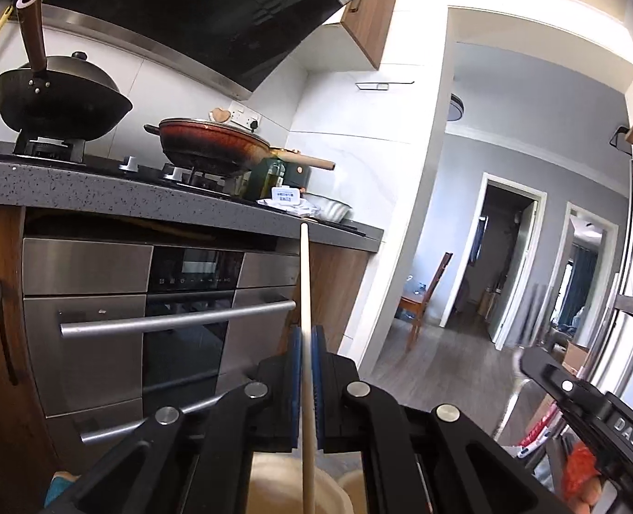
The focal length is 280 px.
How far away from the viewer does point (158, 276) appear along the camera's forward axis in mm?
390

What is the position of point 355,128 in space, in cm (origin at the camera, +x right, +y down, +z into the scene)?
(17.3, -55.1, 112.8)

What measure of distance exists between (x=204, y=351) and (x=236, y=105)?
952 mm

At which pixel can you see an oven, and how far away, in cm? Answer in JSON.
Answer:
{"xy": [160, 324], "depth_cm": 36.3}

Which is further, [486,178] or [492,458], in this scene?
[486,178]

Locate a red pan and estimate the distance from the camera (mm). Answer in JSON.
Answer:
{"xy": [215, 144], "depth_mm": 612}

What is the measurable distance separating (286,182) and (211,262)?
697 mm

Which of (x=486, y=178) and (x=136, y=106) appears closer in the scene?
(x=136, y=106)

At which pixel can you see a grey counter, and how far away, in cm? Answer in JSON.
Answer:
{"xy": [77, 181], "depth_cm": 22.4}

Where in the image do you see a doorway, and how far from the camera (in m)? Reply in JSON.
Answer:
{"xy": [492, 264], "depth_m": 4.093}

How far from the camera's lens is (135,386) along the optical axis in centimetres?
38.8

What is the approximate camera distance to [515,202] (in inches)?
138.52

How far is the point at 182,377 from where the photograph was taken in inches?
18.98

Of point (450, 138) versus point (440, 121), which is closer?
point (440, 121)

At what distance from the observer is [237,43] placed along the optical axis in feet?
2.466

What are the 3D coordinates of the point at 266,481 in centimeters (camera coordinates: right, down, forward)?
(-2.9, 13.9, 13.4)

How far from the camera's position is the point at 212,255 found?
1.555ft

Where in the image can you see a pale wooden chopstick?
[304, 282]

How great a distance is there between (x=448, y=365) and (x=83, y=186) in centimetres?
256.6

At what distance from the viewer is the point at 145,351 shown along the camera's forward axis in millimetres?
397

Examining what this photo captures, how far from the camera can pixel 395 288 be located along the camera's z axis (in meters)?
1.136

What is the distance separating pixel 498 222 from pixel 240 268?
4.703 metres

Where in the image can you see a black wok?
[63,98]
